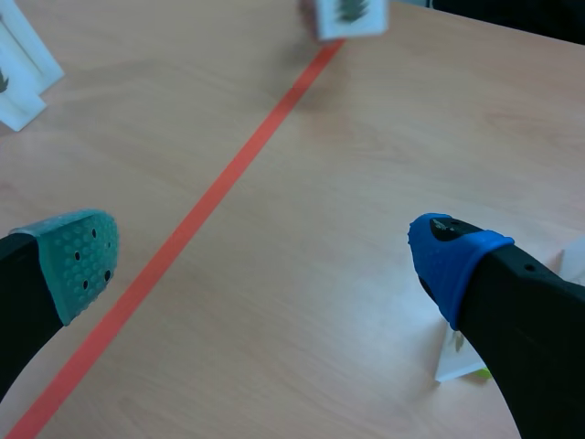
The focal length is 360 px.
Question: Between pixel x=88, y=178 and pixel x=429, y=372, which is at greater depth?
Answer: pixel x=88, y=178

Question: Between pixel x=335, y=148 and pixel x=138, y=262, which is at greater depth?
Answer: pixel x=335, y=148

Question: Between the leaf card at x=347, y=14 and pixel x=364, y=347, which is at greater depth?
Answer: the leaf card at x=347, y=14

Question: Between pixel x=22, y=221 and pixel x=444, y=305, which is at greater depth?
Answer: pixel x=22, y=221

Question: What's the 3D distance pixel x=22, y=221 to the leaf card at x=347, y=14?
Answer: 39.1 cm

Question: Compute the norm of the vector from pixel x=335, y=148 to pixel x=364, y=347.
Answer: 21.7 cm

